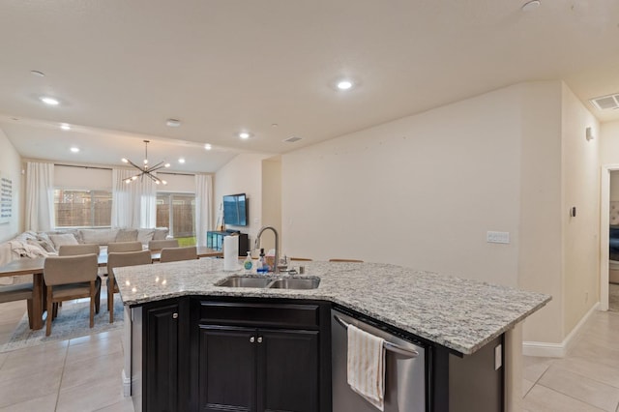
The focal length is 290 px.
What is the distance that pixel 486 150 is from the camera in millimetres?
2887

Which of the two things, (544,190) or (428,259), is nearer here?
(544,190)

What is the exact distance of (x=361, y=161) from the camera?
421cm

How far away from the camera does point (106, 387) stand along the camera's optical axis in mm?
2309

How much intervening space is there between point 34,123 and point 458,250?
5.49m

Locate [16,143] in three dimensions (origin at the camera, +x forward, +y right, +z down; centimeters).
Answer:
(599, -609, -130)

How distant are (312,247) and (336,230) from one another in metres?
0.66

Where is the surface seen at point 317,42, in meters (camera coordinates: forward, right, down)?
(2.03, 0.06, -1.15)

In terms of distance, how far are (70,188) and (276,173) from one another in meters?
5.56

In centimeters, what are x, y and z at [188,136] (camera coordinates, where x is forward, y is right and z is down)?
(454, -191, -109)

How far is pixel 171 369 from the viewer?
5.72ft

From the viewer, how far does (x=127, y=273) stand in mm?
2297

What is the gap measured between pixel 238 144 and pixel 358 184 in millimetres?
2284

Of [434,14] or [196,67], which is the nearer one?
[434,14]

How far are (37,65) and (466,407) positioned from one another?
11.9ft

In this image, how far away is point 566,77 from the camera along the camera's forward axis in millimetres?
2584

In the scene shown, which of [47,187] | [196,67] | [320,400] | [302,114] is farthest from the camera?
[47,187]

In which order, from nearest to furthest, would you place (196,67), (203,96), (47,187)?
(196,67) < (203,96) < (47,187)

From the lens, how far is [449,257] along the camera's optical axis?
3164 millimetres

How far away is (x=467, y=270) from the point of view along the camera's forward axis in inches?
119

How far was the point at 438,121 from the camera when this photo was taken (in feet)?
10.8

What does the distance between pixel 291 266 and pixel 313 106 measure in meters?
1.85

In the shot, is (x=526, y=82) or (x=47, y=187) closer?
(x=526, y=82)
